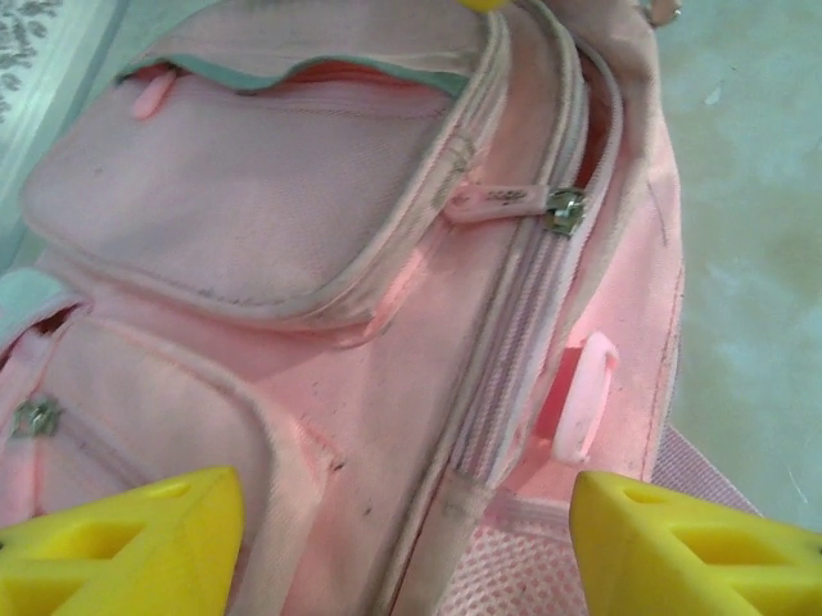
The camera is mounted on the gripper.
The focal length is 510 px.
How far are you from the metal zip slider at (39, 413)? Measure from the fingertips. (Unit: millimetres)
Approx. 122 millimetres.

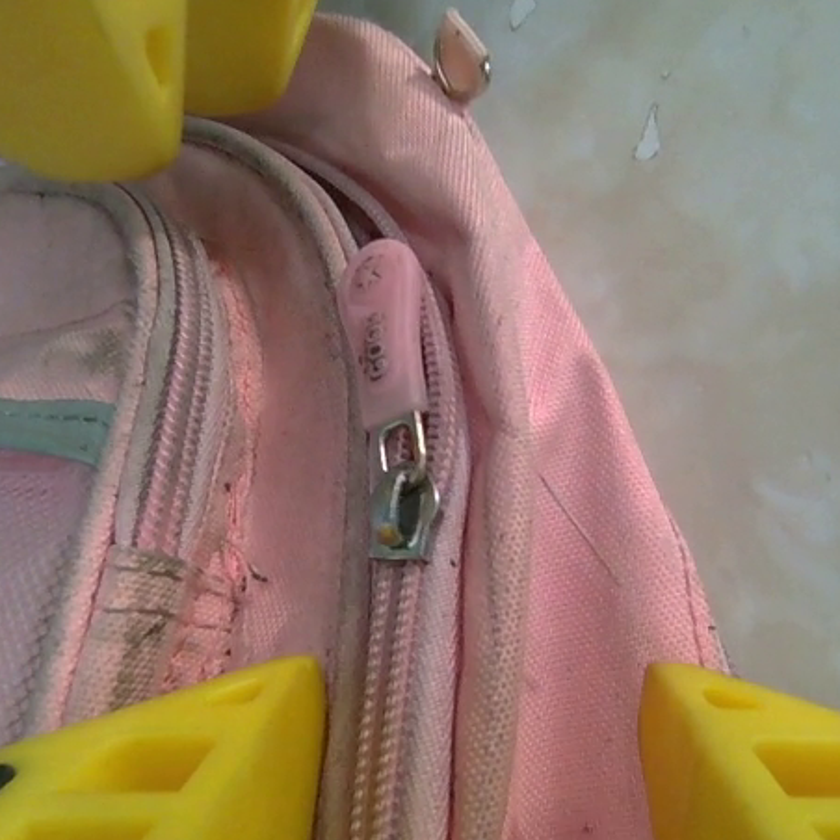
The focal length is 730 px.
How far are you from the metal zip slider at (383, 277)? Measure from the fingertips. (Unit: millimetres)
Approx. 59 millimetres.

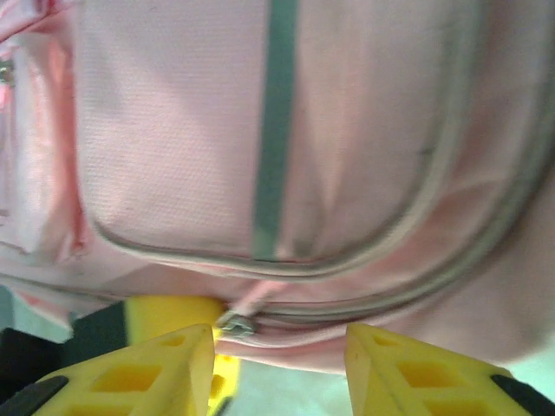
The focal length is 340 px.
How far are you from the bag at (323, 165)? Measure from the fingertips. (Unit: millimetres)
Approx. 53 millimetres.

